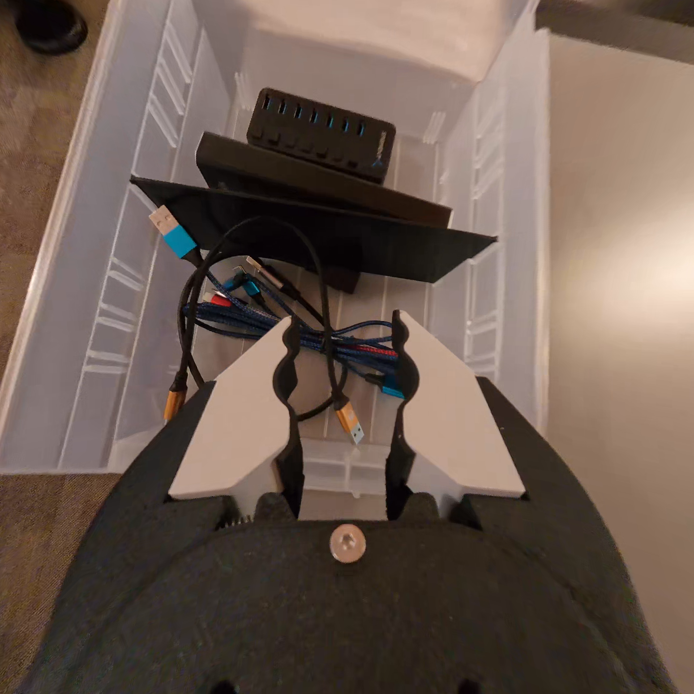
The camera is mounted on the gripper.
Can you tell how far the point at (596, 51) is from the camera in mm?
290 millimetres
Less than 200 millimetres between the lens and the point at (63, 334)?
yes
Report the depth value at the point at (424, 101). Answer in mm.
230 millimetres
